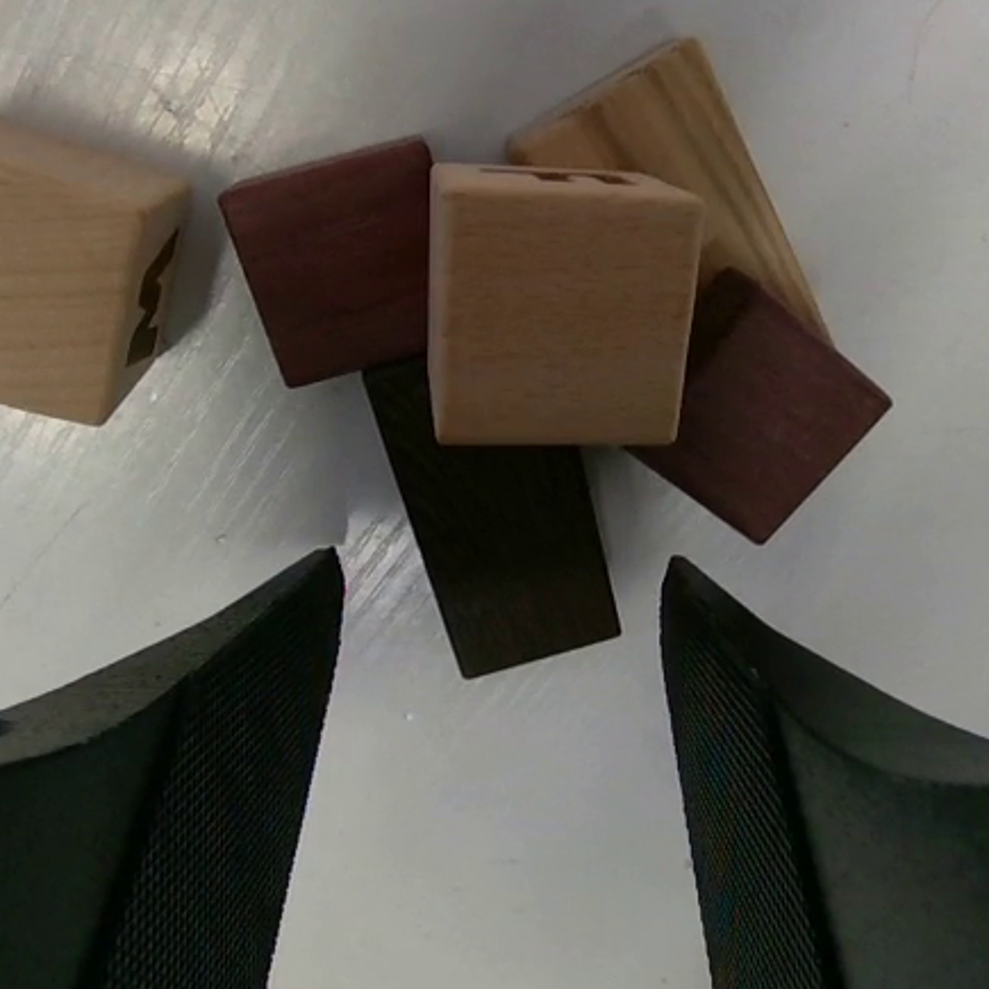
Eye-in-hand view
Operator: If a banner gradually covered the image from the top down, which of the tan cube at pixel (558, 301) or the dark plank at pixel (501, 512) would be hidden first?
Robot: the tan cube
Operator: Suppose a gust pushed the dark plank at pixel (501, 512) leftward in the camera's view. Would that bring it nearer to the tan slab at pixel (683, 137) side to side?
Robot: no
Operator: Starting from the centre of the picture, which direction leads away from the tan slab at pixel (683, 137), right or left?
Robot: left
